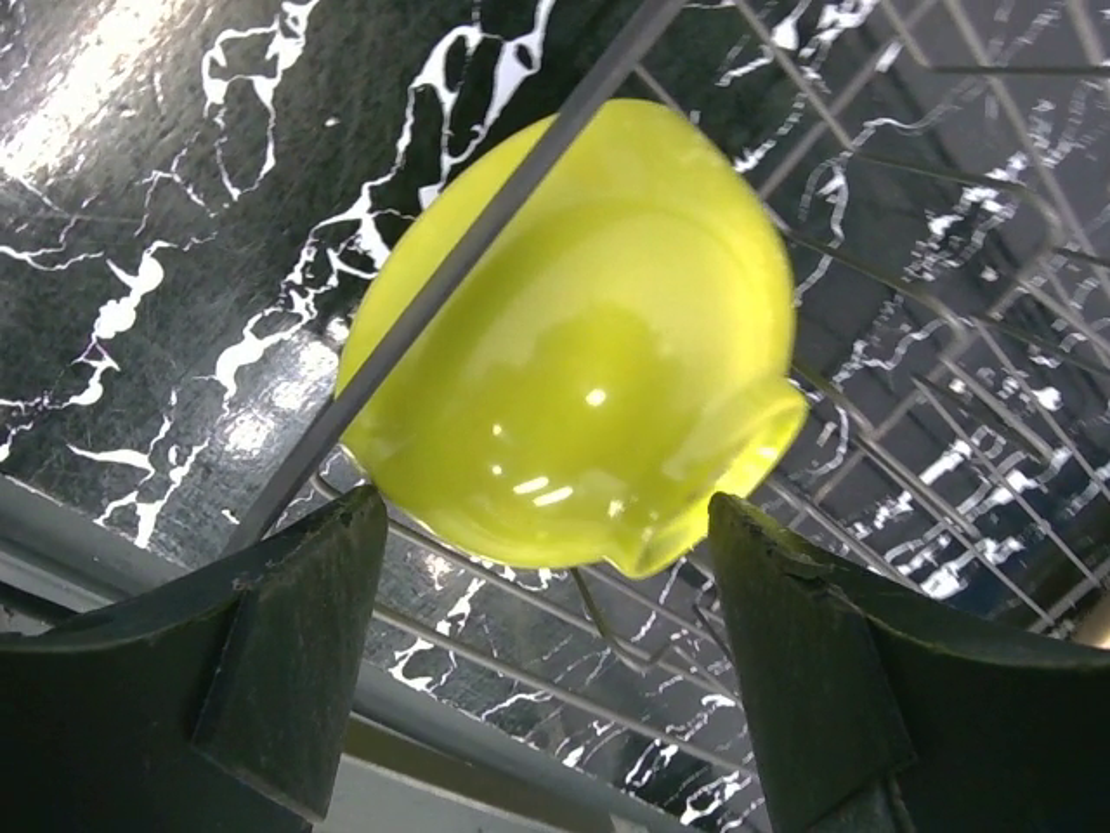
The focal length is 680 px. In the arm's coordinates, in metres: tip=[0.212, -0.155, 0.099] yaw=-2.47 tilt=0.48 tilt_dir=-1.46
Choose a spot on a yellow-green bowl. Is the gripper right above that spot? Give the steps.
Yellow-green bowl: pixel (595, 386)
Spot straight below the gripper: (548, 510)
Offset right in the image ≈ 0.003 m
Offset up in the image ≈ 0.037 m
Image right, in the arm's axes = (cos(yaw), sin(yaw)) = (cos(-2.47), sin(-2.47)) = (-0.783, -0.622)
Image up, in the arm's axes = (-sin(yaw), cos(yaw)) = (0.622, -0.783)
Move = offset right * image right + offset up * image up = 0.003 * (-0.783, -0.622) + 0.037 * (0.622, -0.783) = (0.021, -0.031) m
New position = tip + move = (0.212, -0.155) + (0.021, -0.031) = (0.233, -0.186) m
Length of the move = sqrt(0.021^2 + (-0.031)^2) = 0.037 m
Lined up (within 0.02 m)? 0.037 >= 0.02, so no
